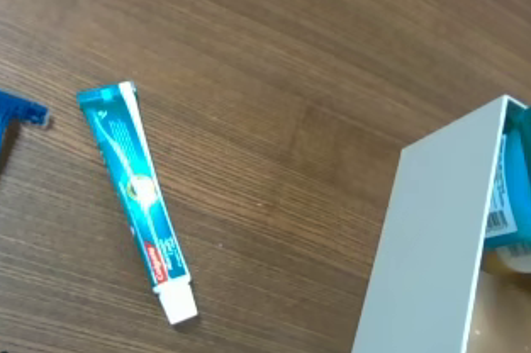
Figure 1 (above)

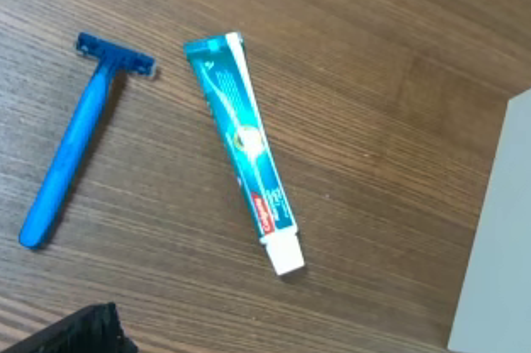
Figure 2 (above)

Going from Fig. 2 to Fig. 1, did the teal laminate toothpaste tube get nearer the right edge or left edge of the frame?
left edge
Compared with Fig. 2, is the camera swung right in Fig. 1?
yes
